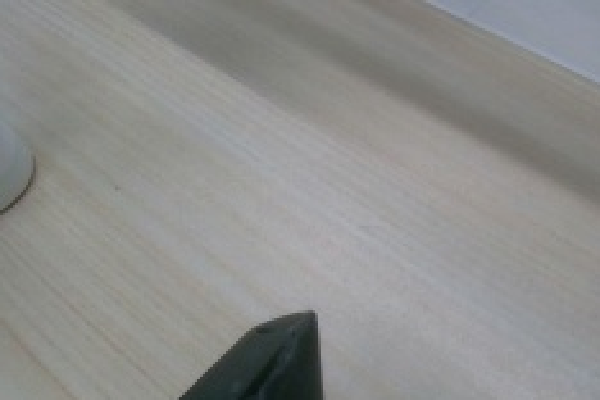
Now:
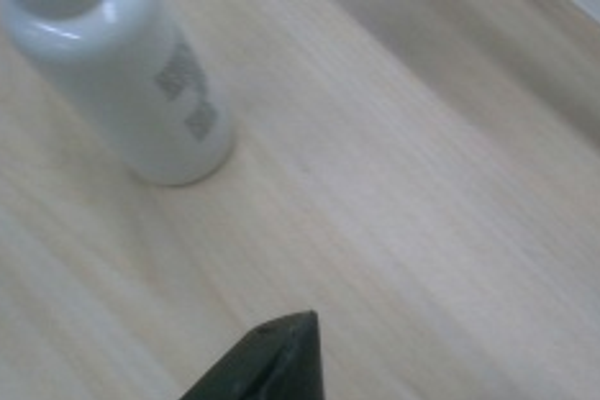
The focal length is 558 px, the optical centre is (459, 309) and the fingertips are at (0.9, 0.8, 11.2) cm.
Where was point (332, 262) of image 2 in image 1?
[144, 276]
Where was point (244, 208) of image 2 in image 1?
[46, 237]
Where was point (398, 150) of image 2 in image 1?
[217, 151]
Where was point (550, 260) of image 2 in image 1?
[390, 232]
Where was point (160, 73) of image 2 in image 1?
out of view
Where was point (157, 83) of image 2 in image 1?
out of view
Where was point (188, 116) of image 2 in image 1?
out of view
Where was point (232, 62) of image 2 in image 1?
[36, 98]
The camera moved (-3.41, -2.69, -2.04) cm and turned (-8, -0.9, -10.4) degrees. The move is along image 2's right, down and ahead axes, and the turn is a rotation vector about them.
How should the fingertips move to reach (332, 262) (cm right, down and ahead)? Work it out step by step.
In image 1: (144, 276)
Lens distortion: small
Without the rotation = (144, 276) rotated by (8, 0.9, 10.4) degrees = (166, 141)
Shift in x = 166 − 332 = -166 px
Pixels from centre = 166 − 459 = -293 px
Depth = (focal length × move right − pixels from centre × move ahead) ÷ shift = (558 × (-3.41) − (-293) × (-2.04)) ÷ (-166) = (-1902.78 − 597.72) ÷ (-166) = -2500.5 ÷ (-166) = 15.1 cm
Right of the camera = (x − centre x) × depth ÷ focal length = (332 − 459) × 15.1 ÷ 558 = -3.4 cm
Down from the camera = (y − centre y) × depth ÷ focal length = (262 − 309) × 15.1 ÷ 558 = -1.3 cm
From the fingertips = (right, down, depth) − fingertips = (-3.4, -1.3, 15.1) − (0.9, 0.8, 11.2) = (-4.3, -2.1, 3.9) cm
If I closed now, would that point be between the fingertips? no
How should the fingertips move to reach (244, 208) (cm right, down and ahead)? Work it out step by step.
In image 1: (46, 237)
Lens distortion: small
Without the rotation = (46, 237) rotated by (8, 0.9, 10.4) degrees = (71, 82)
Shift in x = 71 − 244 = -173 px
Pixels from centre = 71 − 459 = -388 px
Depth = (focal length × move right − pixels from centre × move ahead) ÷ shift = (558 × (-3.41) − (-388) × (-2.04)) ÷ (-173) = (-1902.78 − 791.52) ÷ (-173) = -2694.3 ÷ (-173) = 15.6 cm
Right of the camera = (x − centre x) × depth ÷ focal length = (244 − 459) × 15.6 ÷ 558 = -6.0 cm
Down from the camera = (y − centre y) × depth ÷ focal length = (208 − 309) × 15.6 ÷ 558 = -2.8 cm
From the fingertips = (right, down, depth) − fingertips = (-6.0, -2.8, 15.6) − (0.9, 0.8, 11.2) = (-6.9, -3.6, 4.4) cm
If I closed now, would that point be between the fingertips? no
